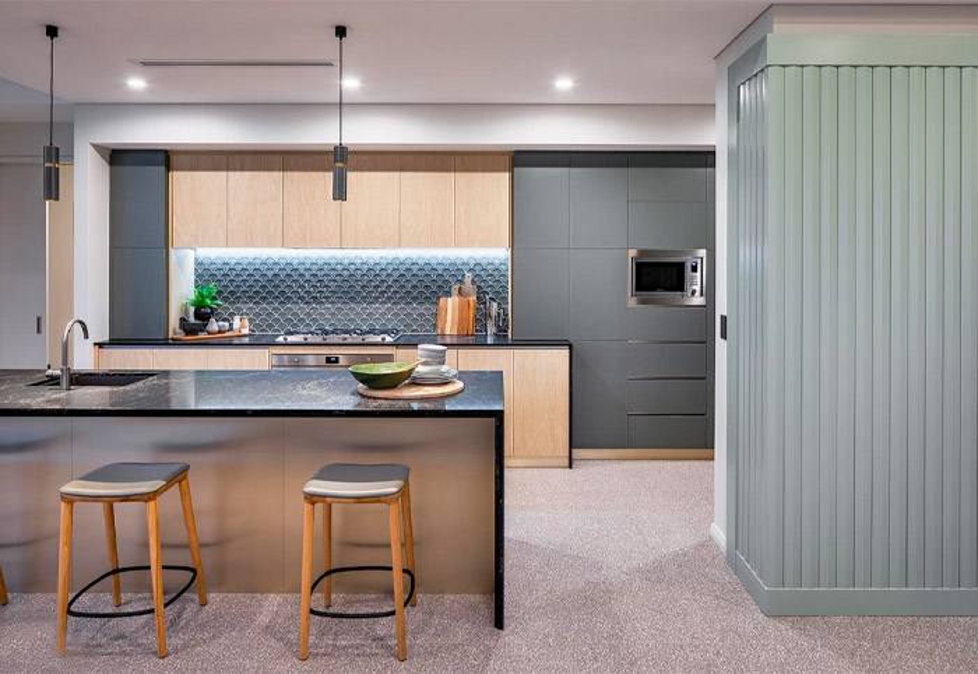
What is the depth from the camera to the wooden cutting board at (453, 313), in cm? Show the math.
Opposite edges: (456, 295), (456, 335)
True size across the line of sight ≈ 31.4 cm
Apparent size = 335 − 295 = 40 px
Focal length ≈ 710 px
Distance = focal length × true size ÷ apparent size = 710 × 31.4 ÷ 40 = 557.4 cm
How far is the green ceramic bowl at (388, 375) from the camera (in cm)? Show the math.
Opposite edges: (349, 367), (418, 365)
True size across the line of sight ≈ 27.8 cm
Apparent size = √((418 − 349)² + (367 − 365)²) = 69 px
Distance = focal length × true size ÷ apparent size = 710 × 27.8 ÷ 69 = 286.1 cm
